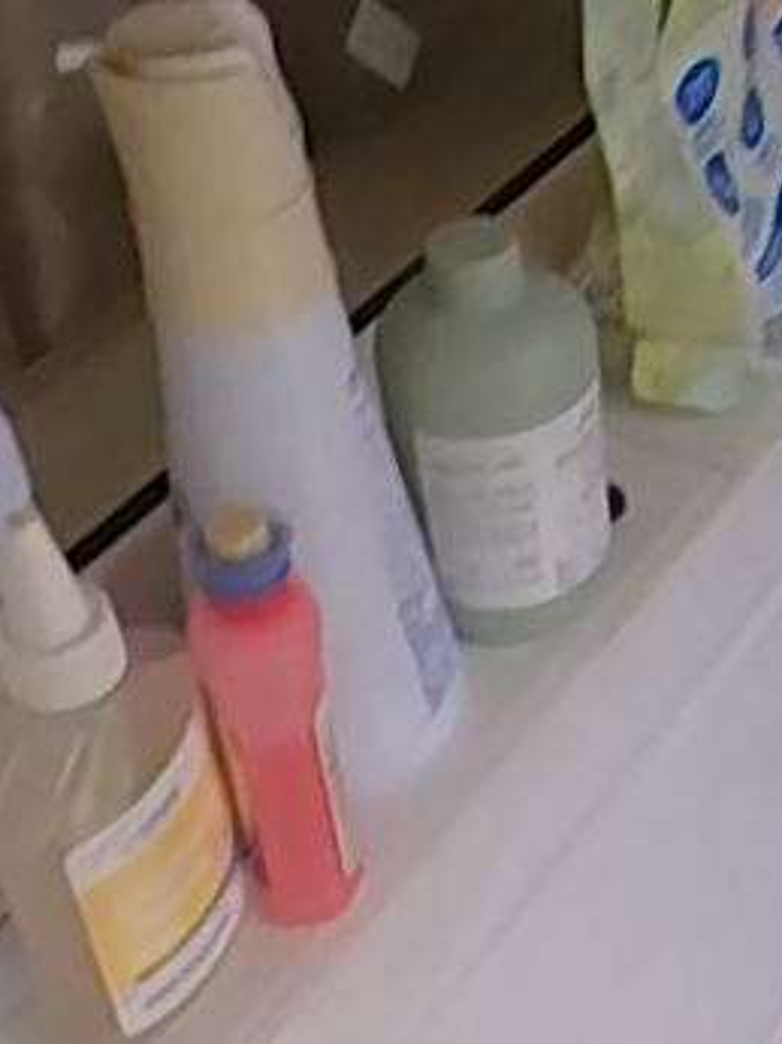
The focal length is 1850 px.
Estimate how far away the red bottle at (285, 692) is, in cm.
51.8
